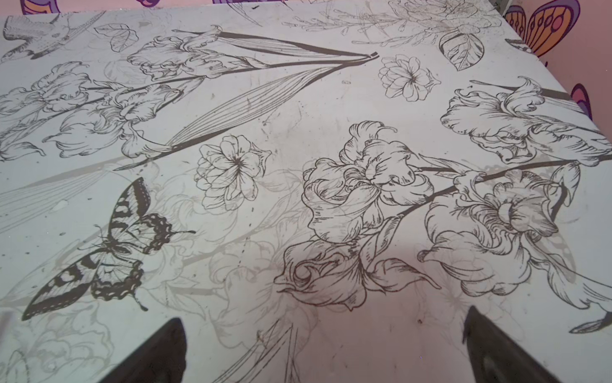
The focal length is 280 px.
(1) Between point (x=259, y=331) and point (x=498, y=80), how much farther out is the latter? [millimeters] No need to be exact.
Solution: 91
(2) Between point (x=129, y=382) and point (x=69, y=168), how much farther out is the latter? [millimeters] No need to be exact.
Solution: 148
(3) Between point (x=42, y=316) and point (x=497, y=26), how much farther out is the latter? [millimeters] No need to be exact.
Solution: 125
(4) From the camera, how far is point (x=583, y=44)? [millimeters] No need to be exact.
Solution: 271
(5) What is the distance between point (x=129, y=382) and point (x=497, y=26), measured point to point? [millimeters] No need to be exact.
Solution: 403
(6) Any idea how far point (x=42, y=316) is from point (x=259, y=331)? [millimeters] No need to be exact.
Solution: 120
